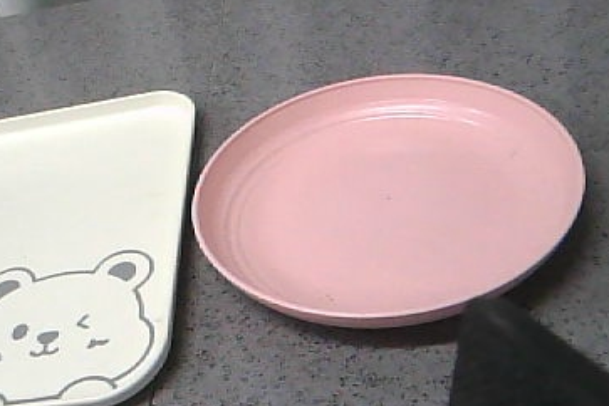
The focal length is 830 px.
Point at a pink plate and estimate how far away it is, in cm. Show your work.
Position in the image: (378, 200)
Edge pixels: (194, 215), (582, 186)
Size in the image = sqrt((582 - 194)^2 + (215 - 186)^2) = 389 px
True size: about 18.9 cm
Depth = focal length * true size / size in the image = 830 * 18.9 / 389 = 40.3 cm
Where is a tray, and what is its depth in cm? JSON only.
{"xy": [39, 223], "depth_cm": 50.7}
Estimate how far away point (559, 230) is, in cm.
37.0
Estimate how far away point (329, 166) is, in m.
0.479
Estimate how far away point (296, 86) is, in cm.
57.7
